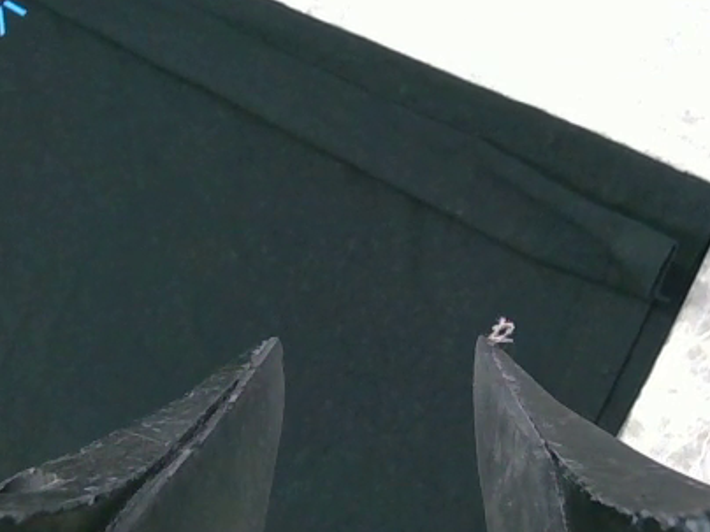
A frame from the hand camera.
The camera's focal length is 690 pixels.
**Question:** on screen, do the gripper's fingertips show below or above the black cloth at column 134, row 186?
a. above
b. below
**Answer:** b

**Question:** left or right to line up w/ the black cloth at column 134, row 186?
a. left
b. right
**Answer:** a

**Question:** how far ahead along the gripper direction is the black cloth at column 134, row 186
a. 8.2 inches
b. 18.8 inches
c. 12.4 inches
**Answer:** a

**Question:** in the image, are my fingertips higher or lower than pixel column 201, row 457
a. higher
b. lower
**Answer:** a

